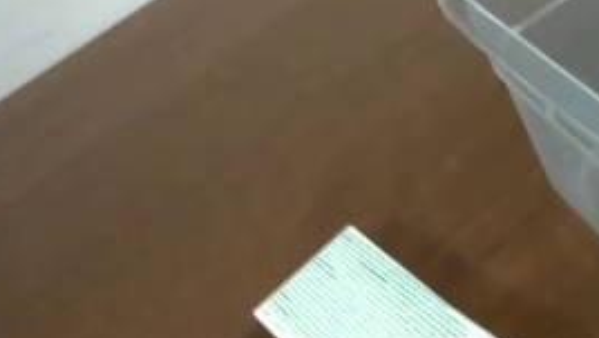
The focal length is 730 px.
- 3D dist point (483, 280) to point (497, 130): 3.2in.
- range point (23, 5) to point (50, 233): 8.9in.
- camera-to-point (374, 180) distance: 13.4in.
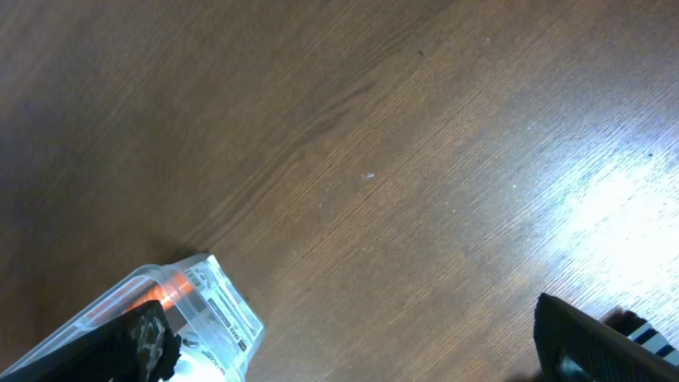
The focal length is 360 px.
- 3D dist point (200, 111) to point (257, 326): 8.9in.
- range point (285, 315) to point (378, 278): 4.2in.
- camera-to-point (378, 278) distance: 14.0in.
